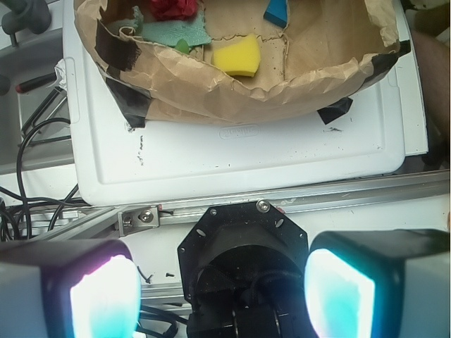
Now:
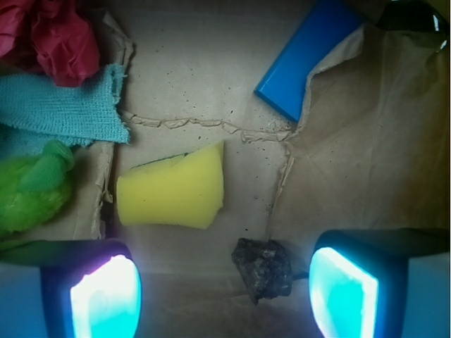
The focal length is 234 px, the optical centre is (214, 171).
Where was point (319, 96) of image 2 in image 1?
[293, 10]
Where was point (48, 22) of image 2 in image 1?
out of view
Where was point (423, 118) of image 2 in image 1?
[342, 10]
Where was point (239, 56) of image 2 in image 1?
[254, 3]
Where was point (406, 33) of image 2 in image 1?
out of view
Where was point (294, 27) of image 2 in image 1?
out of view
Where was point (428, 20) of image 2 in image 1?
out of view
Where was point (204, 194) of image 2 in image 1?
[251, 54]
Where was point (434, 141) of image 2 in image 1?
[349, 17]
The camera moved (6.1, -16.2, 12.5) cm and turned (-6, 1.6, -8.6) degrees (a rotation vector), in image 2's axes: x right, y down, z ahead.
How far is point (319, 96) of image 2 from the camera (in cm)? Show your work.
Same point in image 1: (293, 10)
Lens distortion: too large to triangulate
Depth ≈ 11.9 cm
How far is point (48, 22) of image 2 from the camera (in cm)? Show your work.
Same point in image 1: out of view, so can't triangulate
Depth ≈ 9.2 cm
